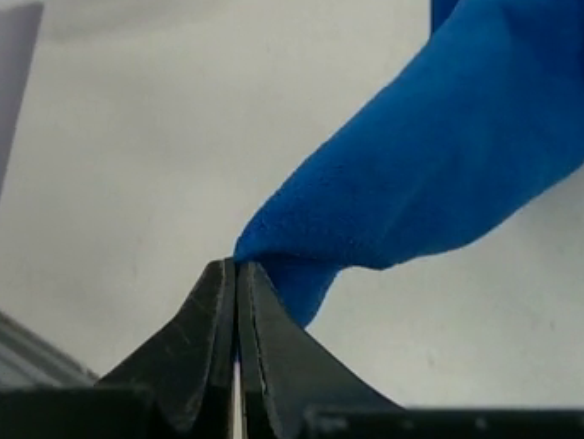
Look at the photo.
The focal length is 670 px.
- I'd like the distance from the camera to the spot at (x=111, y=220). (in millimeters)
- 676 millimeters
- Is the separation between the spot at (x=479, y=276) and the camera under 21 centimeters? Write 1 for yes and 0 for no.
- 0
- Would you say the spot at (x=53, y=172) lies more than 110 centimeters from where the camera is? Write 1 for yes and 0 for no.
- 0
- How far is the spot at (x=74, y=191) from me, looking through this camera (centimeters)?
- 71.2 centimeters
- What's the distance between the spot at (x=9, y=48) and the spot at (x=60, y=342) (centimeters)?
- 36.7 centimeters
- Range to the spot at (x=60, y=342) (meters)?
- 0.708 meters
